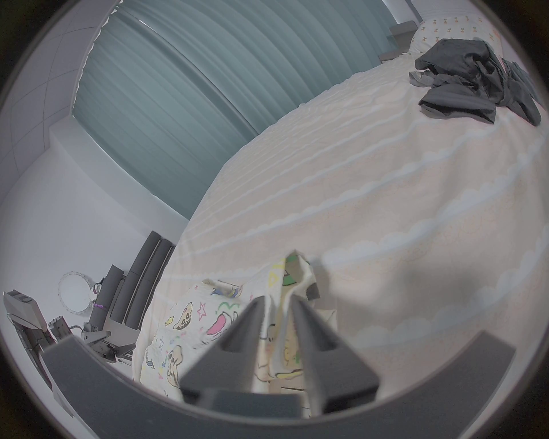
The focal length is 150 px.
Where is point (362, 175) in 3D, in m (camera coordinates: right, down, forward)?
(0.118, -0.059, 0.174)

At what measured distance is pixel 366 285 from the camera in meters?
0.103

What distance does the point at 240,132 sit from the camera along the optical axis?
1.235m

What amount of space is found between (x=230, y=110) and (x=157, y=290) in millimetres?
1386

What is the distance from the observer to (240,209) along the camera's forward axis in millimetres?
358

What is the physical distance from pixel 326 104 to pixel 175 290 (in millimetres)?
837

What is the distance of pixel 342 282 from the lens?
0.119m

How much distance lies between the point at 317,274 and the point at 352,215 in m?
0.075

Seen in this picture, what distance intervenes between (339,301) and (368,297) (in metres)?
0.024

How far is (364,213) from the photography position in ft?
0.470

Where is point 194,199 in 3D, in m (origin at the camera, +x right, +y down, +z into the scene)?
(-1.083, -0.279, 1.865)

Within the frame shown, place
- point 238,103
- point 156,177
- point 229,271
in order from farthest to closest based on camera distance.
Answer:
point 156,177 → point 238,103 → point 229,271

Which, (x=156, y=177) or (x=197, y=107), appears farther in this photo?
(x=156, y=177)

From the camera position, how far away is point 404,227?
105 millimetres

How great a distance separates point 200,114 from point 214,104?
0.565 ft

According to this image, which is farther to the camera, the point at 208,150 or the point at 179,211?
the point at 179,211

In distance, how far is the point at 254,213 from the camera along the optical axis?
30.1 centimetres

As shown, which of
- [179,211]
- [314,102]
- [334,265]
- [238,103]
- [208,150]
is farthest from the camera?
[179,211]

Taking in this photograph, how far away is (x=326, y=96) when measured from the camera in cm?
60.0

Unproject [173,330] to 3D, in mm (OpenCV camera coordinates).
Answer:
(-136, 150, 146)

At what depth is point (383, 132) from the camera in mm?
191

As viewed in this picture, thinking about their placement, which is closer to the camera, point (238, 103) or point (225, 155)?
point (238, 103)

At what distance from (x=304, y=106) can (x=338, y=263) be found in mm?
921
